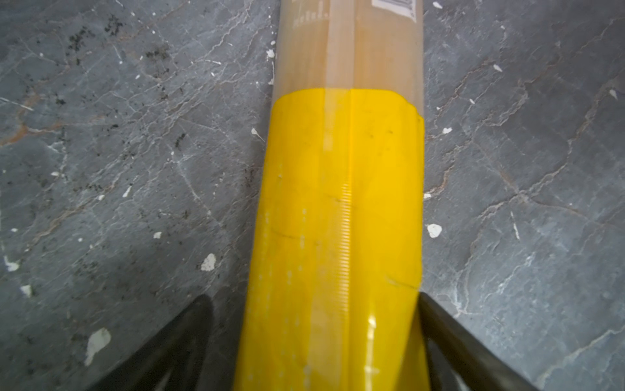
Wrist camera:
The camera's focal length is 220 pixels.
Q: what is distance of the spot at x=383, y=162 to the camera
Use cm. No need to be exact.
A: about 8 centimetres
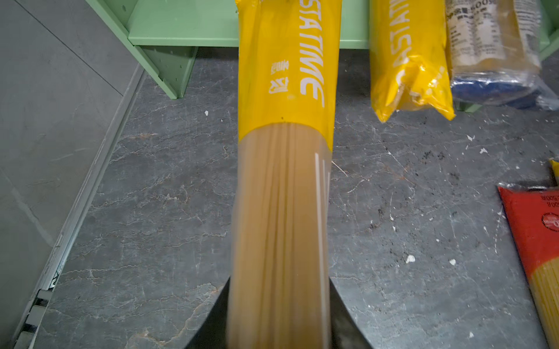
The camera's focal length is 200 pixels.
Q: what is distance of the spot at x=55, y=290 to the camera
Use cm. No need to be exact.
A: about 27 centimetres
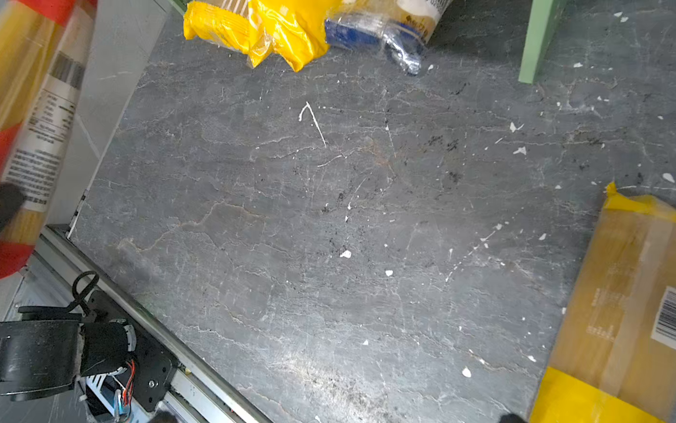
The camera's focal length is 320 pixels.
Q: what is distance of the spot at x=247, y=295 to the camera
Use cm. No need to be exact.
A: about 39 centimetres
